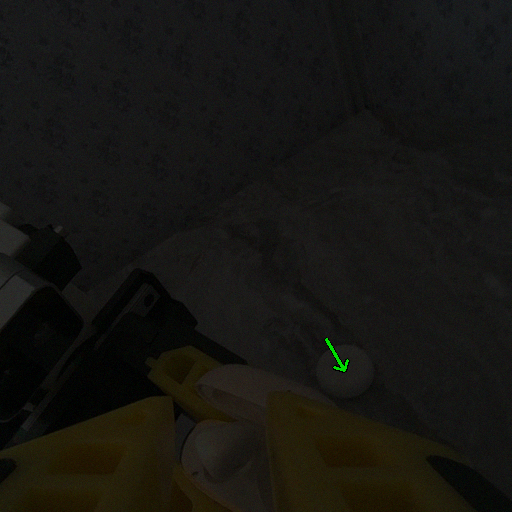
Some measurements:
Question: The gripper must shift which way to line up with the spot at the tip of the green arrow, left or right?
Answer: right

